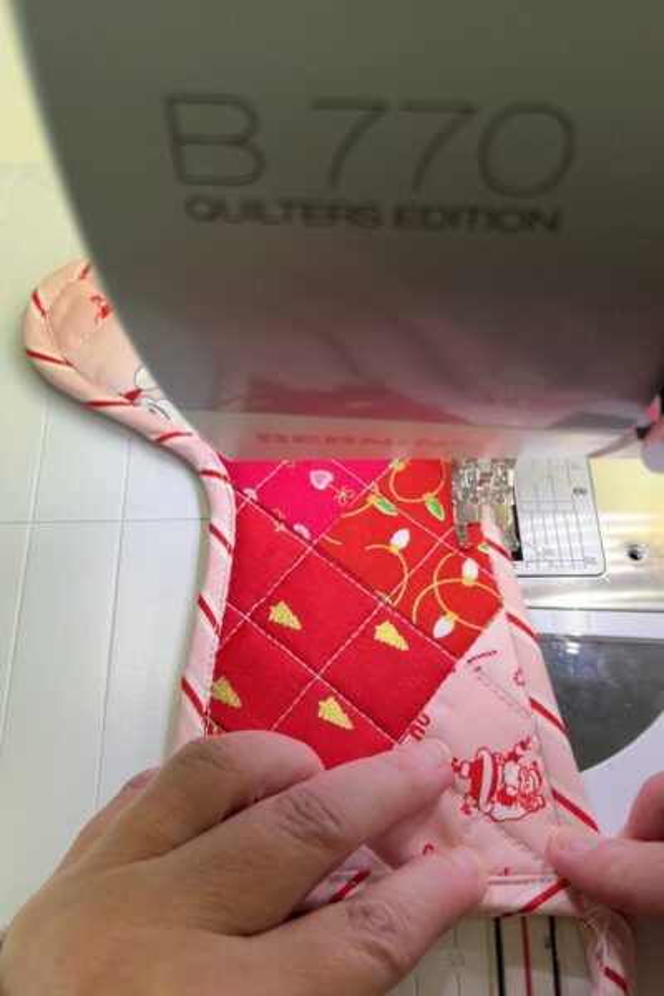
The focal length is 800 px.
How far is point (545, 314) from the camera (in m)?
0.10
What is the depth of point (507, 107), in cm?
8.5
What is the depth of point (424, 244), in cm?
9.3
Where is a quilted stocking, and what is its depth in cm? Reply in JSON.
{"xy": [359, 633], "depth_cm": 18.3}
